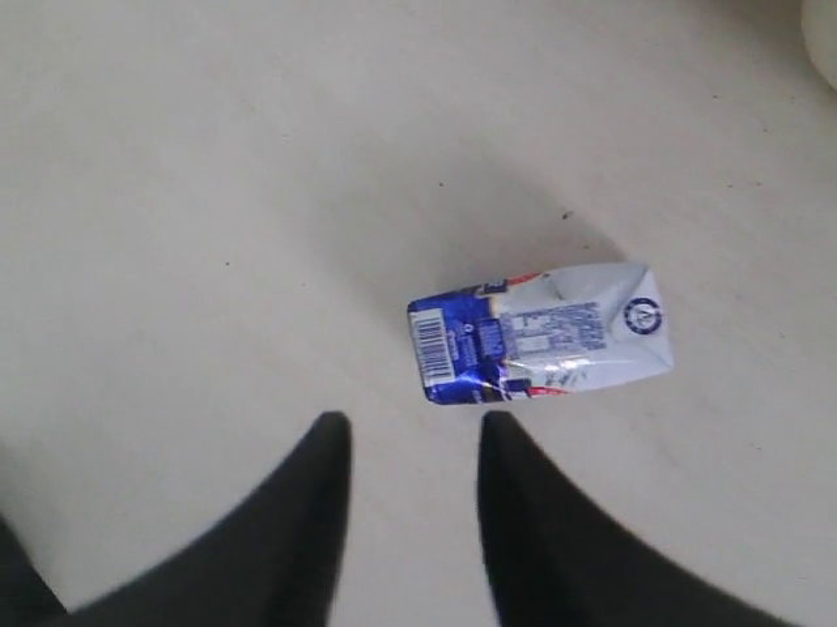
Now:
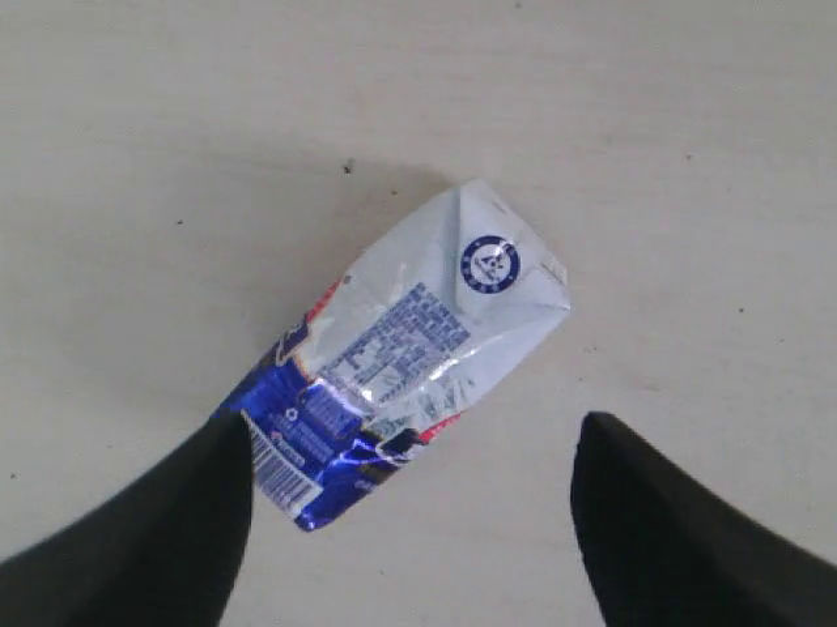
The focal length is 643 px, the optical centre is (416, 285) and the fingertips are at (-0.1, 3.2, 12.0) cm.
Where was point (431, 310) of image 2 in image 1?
[592, 320]
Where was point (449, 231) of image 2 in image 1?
[629, 285]
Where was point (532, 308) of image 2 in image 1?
[652, 355]
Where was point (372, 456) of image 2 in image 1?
[494, 383]
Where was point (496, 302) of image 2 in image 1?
[633, 338]
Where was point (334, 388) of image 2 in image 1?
[504, 328]
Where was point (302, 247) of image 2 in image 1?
[505, 244]
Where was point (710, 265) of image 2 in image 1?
[754, 408]
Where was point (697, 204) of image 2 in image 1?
[770, 367]
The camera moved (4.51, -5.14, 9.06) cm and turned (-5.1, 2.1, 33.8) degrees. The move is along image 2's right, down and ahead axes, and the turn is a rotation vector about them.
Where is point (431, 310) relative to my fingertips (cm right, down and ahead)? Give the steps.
Same point in image 1: (592, 320)
Lens distortion: small
With the camera's turn undone = (592, 320) rotated by (5.1, -2.1, -33.8) degrees = (543, 169)
Parallax in y = 169 − 310 = -141 px
Pixels from centre = 169 − 285 = -116 px
Depth = (focal length × move down − pixels from centre × move ahead) / parallax = (643 × (-5.14) − (-116) × 9.06) / (-141) = (-3305.02 − (-1050.96)) / (-141) = -2254.06 / (-141) = 16.0 cm
Right of the camera = (x − centre x) × depth / focal length = (431 − 416) × 16.0 / 643 = 0.4 cm
Down from the camera = (y − centre y) × depth / focal length = (310 − 285) × 16.0 / 643 = 0.6 cm
Offset = (right, down, depth) − fingertips = (0.4, 0.6, 16.0) − (-0.1, 3.2, 12.0) = (0.5, -2.6, 4.0) cm
Between the fingers? no
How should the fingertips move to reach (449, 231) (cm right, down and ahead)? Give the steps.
Same point in image 1: (629, 285)
Lens distortion: small
With the camera's turn undone = (629, 285) rotated by (5.1, -2.1, -33.8) degrees = (555, 119)
Parallax in y = 119 − 231 = -112 px
Pixels from centre = 119 − 285 = -166 px
Depth = (focal length × move down − pixels from centre × move ahead) / parallax = (643 × (-5.14) − (-166) × 9.06) / (-112) = (-3305.02 − (-1503.96)) / (-112) = -1801.06 / (-112) = 16.1 cm
Right of the camera = (x − centre x) × depth / focal length = (449 − 416) × 16.1 / 643 = 0.8 cm
Down from the camera = (y − centre y) × depth / focal length = (231 − 285) × 16.1 / 643 = -1.4 cm
Offset = (right, down, depth) − fingertips = (0.8, -1.4, 16.1) − (-0.1, 3.2, 12.0) = (0.9, -4.6, 4.1) cm
Between the fingers? no
